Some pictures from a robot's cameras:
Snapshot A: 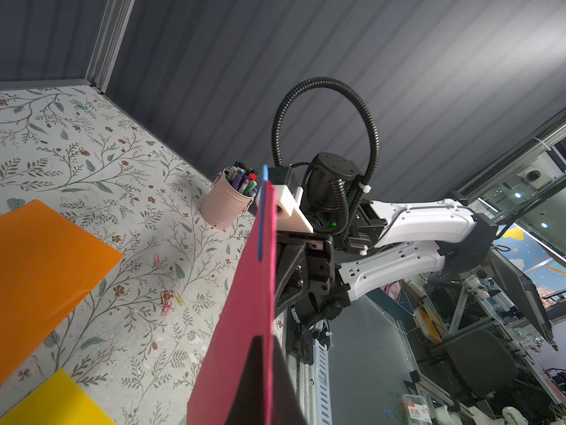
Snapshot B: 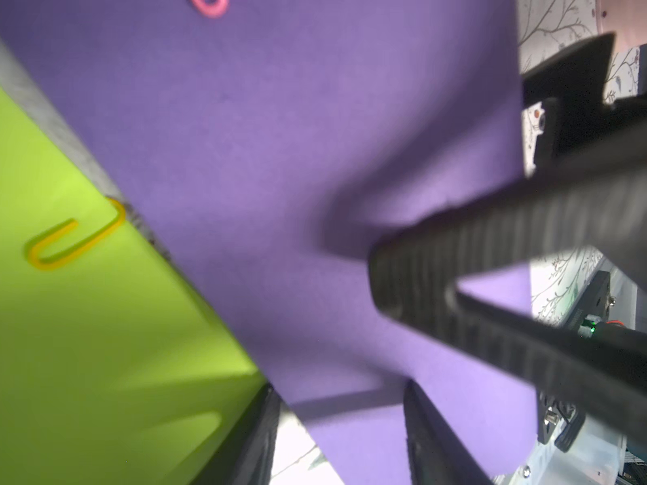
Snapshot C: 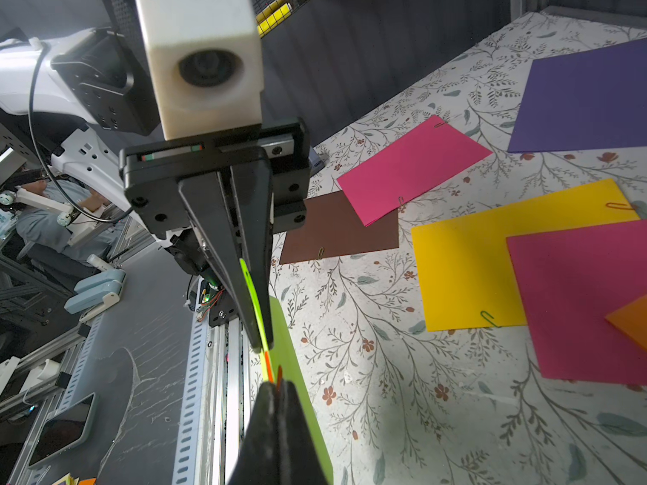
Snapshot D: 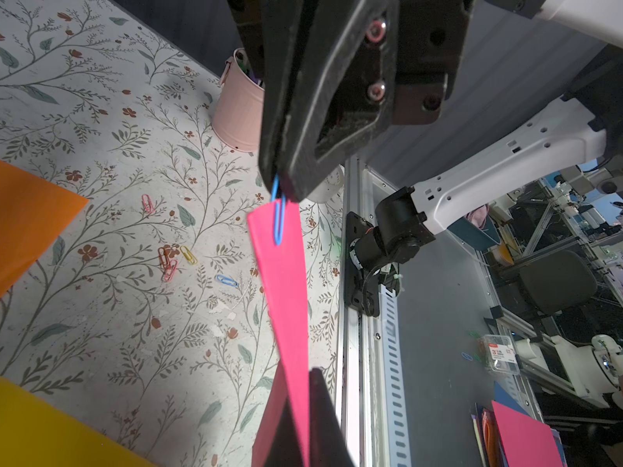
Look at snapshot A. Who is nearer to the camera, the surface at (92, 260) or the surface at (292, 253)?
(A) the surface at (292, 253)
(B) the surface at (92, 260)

A

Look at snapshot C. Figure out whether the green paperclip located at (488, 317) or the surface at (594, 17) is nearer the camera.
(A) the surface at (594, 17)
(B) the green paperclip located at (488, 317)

B

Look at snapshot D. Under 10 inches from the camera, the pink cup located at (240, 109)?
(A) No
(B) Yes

A

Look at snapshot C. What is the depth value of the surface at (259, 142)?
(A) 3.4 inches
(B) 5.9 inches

B

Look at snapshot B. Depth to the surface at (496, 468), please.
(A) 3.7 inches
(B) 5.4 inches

B

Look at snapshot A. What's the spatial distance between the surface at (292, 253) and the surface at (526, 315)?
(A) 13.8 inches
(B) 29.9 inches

B

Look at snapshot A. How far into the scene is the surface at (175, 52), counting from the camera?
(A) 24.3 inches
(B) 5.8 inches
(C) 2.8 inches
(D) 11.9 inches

A

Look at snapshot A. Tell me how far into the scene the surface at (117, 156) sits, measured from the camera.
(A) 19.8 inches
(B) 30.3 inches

A

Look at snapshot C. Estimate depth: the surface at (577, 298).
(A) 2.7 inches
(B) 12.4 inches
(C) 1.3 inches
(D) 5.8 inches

B

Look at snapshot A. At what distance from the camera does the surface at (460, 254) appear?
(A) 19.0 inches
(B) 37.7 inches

A

